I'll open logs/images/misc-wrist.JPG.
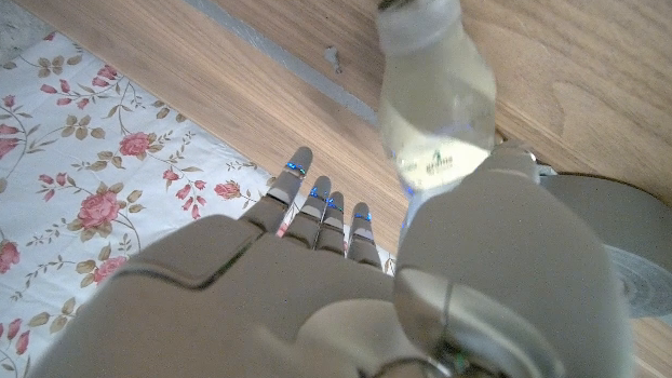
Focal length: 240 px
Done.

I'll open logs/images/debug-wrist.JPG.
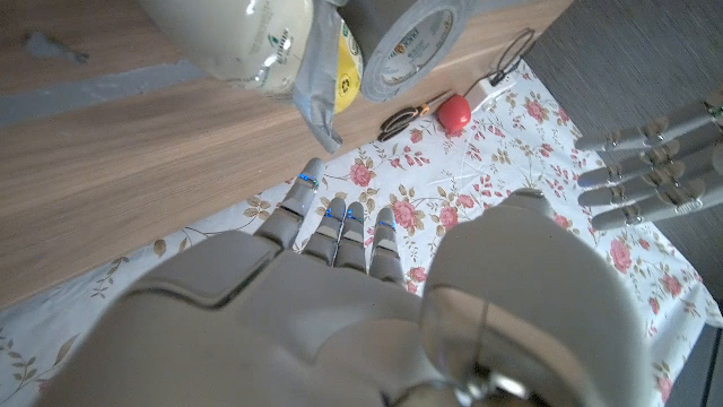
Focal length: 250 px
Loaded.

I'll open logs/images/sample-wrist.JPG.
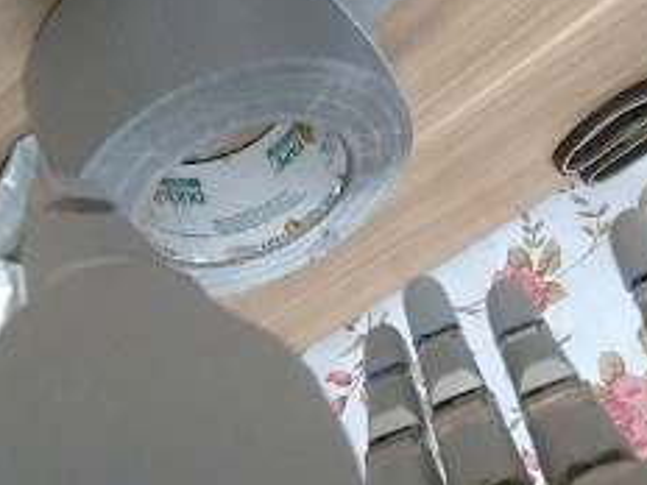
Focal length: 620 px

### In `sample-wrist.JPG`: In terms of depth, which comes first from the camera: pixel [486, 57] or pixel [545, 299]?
pixel [486, 57]

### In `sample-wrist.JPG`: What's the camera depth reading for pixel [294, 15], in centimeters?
roughly 19.7 cm

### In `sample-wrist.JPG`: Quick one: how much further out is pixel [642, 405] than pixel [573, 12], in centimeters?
roughly 7.8 cm

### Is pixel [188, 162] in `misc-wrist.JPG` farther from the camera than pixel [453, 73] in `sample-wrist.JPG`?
yes

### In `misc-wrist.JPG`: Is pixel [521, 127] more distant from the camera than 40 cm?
no

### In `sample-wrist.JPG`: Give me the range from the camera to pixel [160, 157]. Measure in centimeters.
roughly 19.3 cm

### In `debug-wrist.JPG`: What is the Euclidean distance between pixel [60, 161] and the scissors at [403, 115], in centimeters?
roughly 46.6 cm

